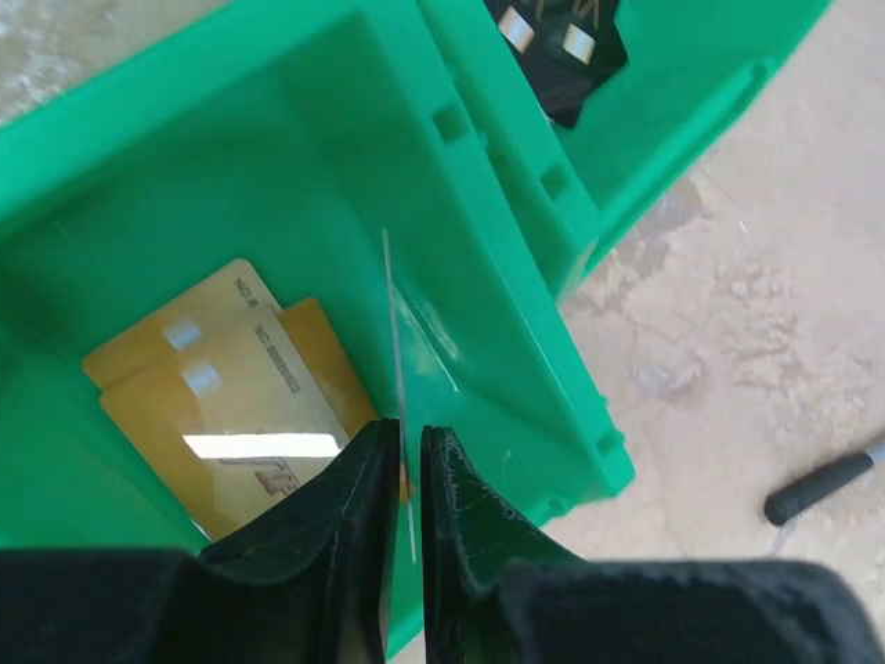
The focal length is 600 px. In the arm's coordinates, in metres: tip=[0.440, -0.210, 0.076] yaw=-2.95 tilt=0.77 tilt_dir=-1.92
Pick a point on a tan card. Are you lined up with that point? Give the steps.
Tan card: pixel (231, 291)
Going straight down, the gripper lands at: (344, 380)
Gap right in the image ≈ -0.034 m
Gap up in the image ≈ 0.031 m
Image right, in the arm's axes = (cos(yaw), sin(yaw)) = (cos(-2.95), sin(-2.95)) = (-0.982, -0.190)
Image up, in the arm's axes = (-sin(yaw), cos(yaw)) = (0.190, -0.982)
Move = gap right × image right + gap up × image up = -0.034 × (-0.982, -0.190) + 0.031 × (0.190, -0.982) = (0.039, -0.024) m
Goal = tip + move = (0.440, -0.210) + (0.039, -0.024) = (0.479, -0.234) m
Length of the move = √(0.039² + (-0.024)²) = 0.046 m
Lined up (within 0.02 m)? 0.046 ≥ 0.02, so no
